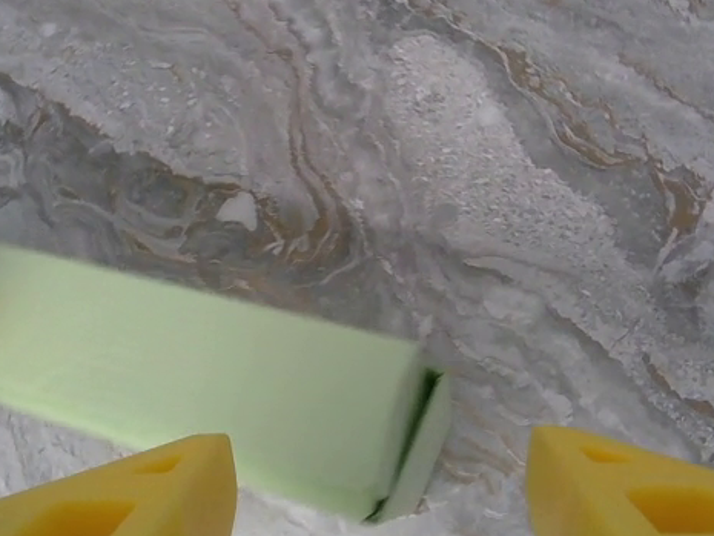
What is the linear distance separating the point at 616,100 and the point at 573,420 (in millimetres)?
148

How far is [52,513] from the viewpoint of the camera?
0.239ft

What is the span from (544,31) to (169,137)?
19.8cm

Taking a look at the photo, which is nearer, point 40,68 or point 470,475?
point 470,475

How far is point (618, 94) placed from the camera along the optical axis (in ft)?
0.898

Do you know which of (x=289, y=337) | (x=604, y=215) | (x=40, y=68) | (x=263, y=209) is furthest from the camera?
(x=40, y=68)

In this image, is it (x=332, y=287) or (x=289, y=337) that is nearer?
(x=289, y=337)

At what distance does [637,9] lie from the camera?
28.6 cm

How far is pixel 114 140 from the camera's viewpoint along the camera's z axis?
1.033 feet

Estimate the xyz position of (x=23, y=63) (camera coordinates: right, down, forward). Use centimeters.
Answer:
(-19.3, -11.8, 34.3)

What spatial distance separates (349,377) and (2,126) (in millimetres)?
289

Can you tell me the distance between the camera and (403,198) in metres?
0.276

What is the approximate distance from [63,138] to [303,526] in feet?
0.762

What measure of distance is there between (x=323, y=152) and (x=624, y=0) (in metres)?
0.170

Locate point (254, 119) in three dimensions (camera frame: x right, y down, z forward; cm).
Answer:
(-5.2, -7.6, 30.4)

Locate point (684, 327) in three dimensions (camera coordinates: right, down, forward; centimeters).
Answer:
(13.1, 2.4, 23.7)

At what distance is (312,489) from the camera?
135mm

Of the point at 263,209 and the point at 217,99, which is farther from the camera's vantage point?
the point at 217,99

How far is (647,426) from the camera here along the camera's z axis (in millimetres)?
229

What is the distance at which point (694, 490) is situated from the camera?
0.071 meters

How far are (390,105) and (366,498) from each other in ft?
0.679

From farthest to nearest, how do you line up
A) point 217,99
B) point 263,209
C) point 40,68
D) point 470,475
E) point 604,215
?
point 40,68 → point 217,99 → point 263,209 → point 604,215 → point 470,475

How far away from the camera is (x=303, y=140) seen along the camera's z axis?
0.295m
